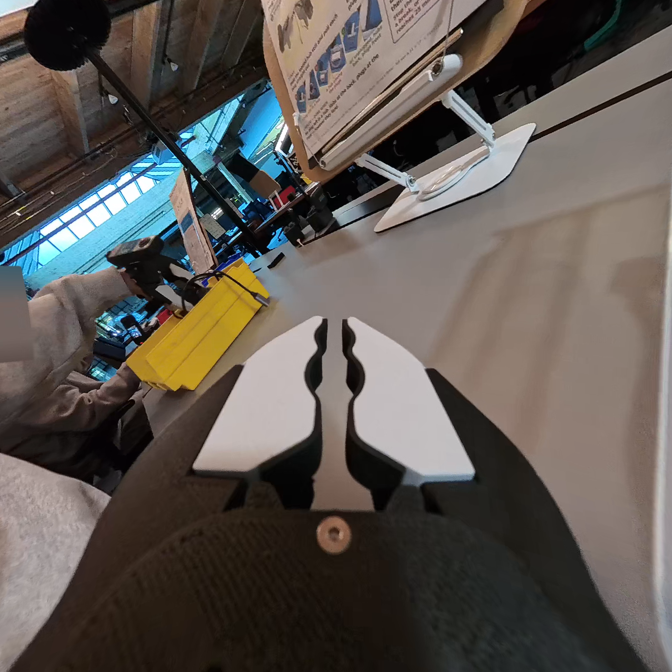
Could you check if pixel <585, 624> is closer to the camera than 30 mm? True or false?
false
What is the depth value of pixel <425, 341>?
around 23.9 cm
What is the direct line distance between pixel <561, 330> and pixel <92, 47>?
around 226.5 cm
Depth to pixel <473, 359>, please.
around 19.6 cm
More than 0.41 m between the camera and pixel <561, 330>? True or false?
false
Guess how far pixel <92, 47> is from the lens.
around 138.9 cm
